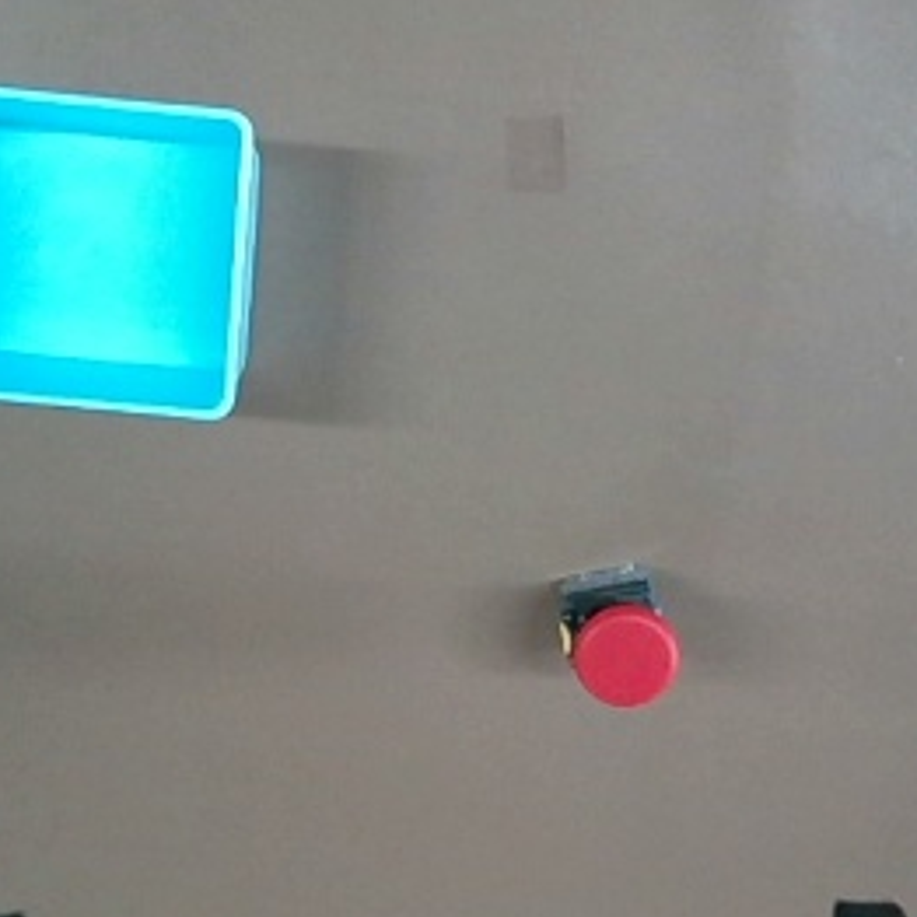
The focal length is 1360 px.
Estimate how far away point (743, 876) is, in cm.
59.7
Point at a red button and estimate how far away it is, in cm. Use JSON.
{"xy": [628, 642], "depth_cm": 50.1}
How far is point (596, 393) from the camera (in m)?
0.56
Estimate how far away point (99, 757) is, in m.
0.57
